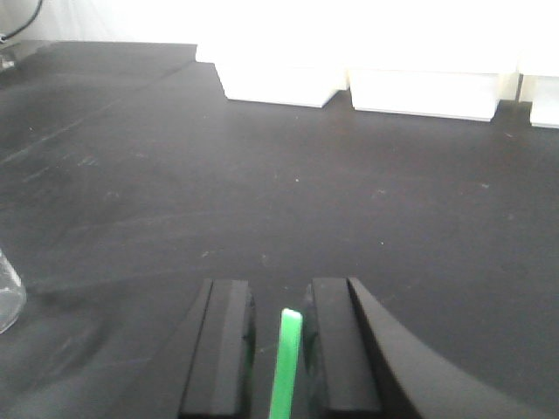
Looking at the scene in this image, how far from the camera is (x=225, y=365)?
0.077 metres

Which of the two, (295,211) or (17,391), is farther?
(295,211)

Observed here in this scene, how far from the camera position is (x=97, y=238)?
1.057 feet

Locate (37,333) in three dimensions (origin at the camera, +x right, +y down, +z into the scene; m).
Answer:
(-0.139, 0.079, 0.251)

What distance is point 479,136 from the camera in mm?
366

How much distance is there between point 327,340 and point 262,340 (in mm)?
150

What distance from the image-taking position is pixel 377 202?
1.027 ft

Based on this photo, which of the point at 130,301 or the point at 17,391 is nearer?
the point at 17,391

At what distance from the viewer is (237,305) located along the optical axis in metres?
0.095

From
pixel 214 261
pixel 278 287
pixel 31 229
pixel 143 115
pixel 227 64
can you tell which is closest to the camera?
pixel 278 287

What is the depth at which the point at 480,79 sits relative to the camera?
1.127 ft

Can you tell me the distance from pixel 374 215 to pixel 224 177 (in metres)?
0.136

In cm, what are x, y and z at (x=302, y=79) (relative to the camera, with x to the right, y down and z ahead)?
(2.5, -11.8, 43.7)

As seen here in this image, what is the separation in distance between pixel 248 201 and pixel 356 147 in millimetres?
114

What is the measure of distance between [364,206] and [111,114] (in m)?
0.368

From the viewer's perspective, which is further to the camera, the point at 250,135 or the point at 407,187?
the point at 250,135

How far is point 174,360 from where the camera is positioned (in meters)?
0.078

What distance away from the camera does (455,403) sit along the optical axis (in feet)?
0.197

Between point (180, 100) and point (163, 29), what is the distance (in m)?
0.319

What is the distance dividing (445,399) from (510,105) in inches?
15.40

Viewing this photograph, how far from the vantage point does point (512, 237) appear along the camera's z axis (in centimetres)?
26.5

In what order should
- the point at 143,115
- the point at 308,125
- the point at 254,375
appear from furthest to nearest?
the point at 143,115 > the point at 308,125 > the point at 254,375

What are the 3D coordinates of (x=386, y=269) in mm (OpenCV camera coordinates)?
(64, 44, 258)
